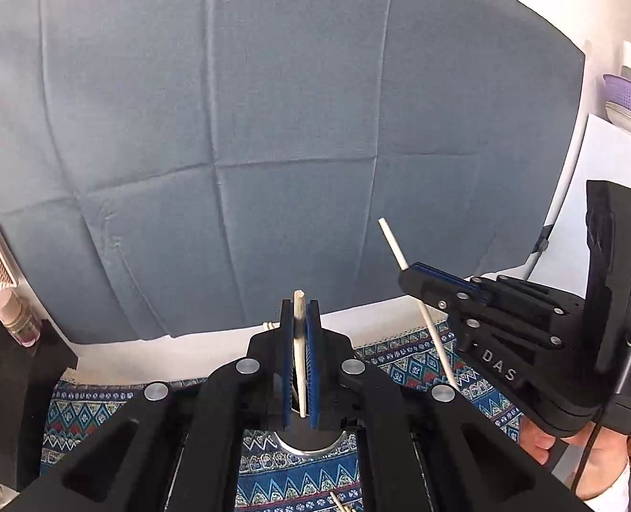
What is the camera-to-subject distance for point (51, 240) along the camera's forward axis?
0.293 m

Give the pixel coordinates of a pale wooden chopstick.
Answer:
(299, 355)

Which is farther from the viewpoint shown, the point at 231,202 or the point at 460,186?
the point at 460,186

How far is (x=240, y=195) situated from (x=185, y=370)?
32.7 centimetres

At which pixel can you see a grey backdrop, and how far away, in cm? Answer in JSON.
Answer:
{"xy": [250, 141], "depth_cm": 31.0}

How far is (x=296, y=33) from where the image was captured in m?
0.247

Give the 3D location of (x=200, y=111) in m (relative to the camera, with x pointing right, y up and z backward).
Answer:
(-0.124, 0.156, -0.272)

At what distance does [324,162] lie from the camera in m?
0.354

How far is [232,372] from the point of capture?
0.075 meters

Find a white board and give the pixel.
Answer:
(583,198)

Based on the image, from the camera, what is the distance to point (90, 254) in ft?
1.080

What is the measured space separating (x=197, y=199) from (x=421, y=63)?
33.9 centimetres

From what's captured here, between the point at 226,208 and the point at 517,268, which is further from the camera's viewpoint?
the point at 517,268

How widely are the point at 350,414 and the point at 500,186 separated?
573mm

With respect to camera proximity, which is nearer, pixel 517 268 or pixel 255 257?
pixel 255 257

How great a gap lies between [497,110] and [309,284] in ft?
1.441

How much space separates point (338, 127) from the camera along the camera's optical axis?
33.1cm

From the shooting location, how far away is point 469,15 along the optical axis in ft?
0.862

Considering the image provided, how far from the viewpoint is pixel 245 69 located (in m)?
0.258

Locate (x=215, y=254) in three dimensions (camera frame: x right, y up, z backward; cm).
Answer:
(-13.8, 0.1, -39.1)
